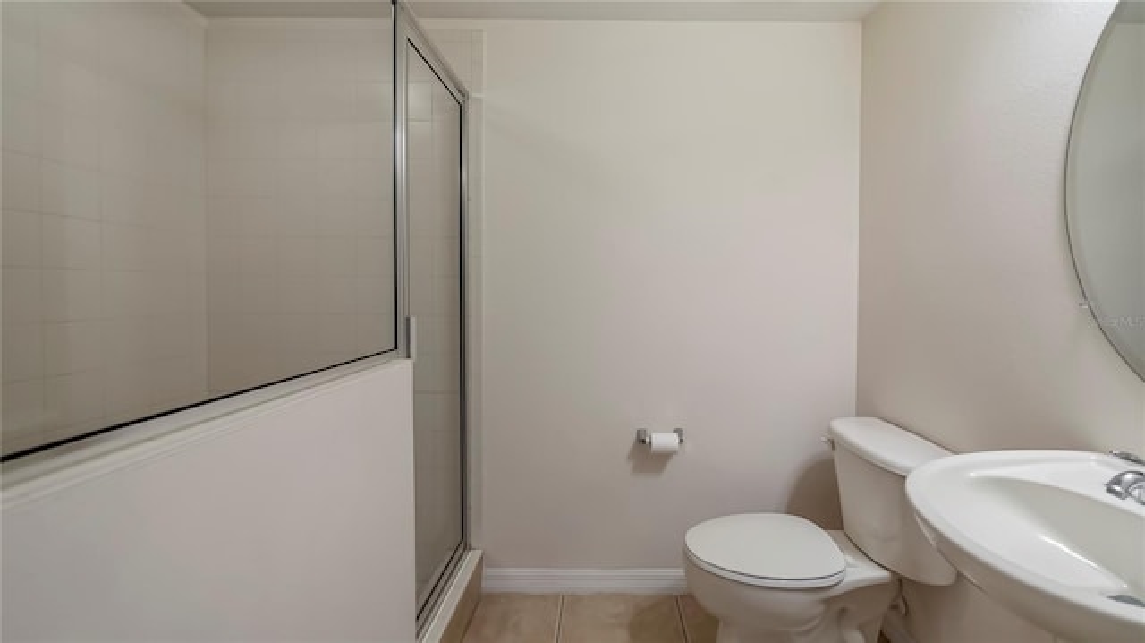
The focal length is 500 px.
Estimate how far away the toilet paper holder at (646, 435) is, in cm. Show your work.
Endpoints: (636, 436), (684, 435)
Physical size ≈ 18.1 cm
Size in the image = √((684 - 636)² + (436 - 435)²) = 48 px
Distance from the camera = focal length · physical size / size in the image = 500 · 18.1 / 48 = 188.5 cm
